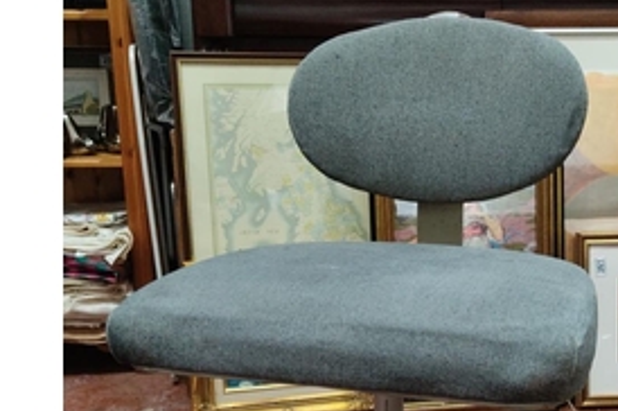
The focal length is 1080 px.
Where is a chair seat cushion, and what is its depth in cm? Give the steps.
Location: (371, 319)
Endpoints: (113, 315), (592, 328)
Apparent size = √((592 − 113)² + (328 − 315)²) = 479 px
Actual size ≈ 43.9 cm
Distance = focal length × actual size ÷ apparent size = 1080 × 43.9 ÷ 479 = 99.0 cm
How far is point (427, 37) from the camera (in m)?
1.24
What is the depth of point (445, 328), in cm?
94.9
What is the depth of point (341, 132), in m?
1.26
